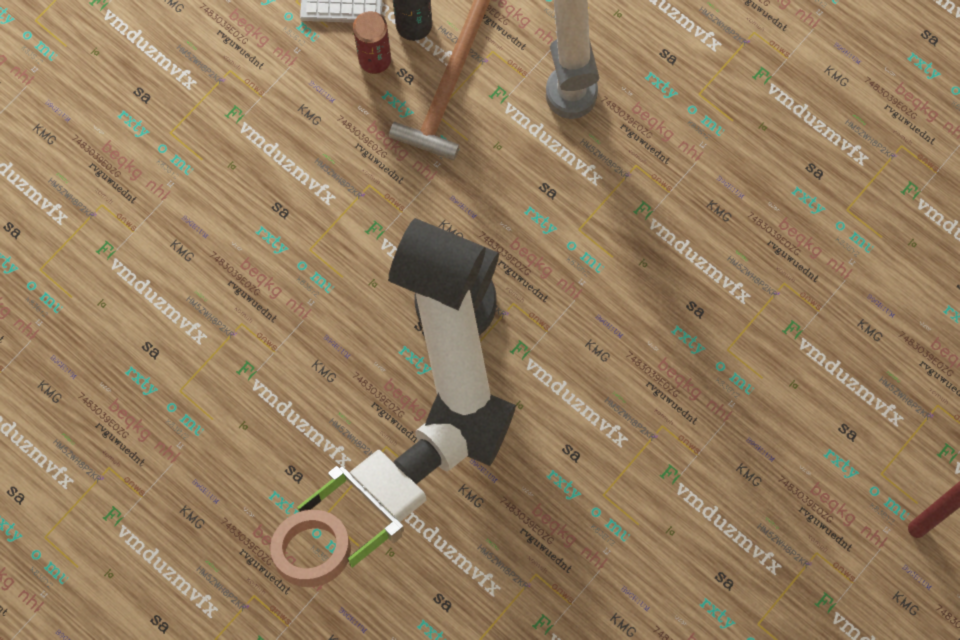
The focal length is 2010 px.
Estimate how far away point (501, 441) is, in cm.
289.2
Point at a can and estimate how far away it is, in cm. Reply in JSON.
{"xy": [372, 42], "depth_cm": 310.1}
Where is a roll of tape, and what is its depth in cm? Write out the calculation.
Pixel: (321, 571)
Endpoints: (274, 563), (346, 534)
Size in the image = √((346 - 274)² + (563 - 534)²) = 78 px
Actual size ≈ 10.7 cm
Distance = focal length · actual size / size in the image = 2010 · 10.7 / 78 = 275.7 cm
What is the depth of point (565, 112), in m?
3.177
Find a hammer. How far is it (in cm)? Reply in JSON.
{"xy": [444, 92], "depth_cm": 319.0}
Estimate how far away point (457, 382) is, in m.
2.808
